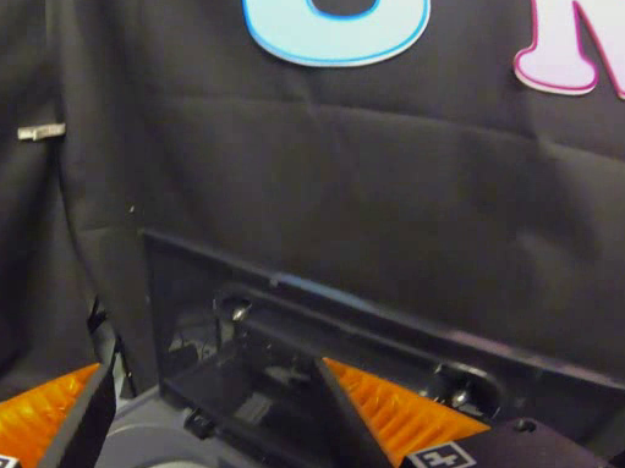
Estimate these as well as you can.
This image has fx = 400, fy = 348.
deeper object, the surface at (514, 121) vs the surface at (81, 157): the surface at (81, 157)
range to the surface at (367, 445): 97 mm
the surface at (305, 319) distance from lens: 238 mm
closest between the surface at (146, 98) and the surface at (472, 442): the surface at (472, 442)
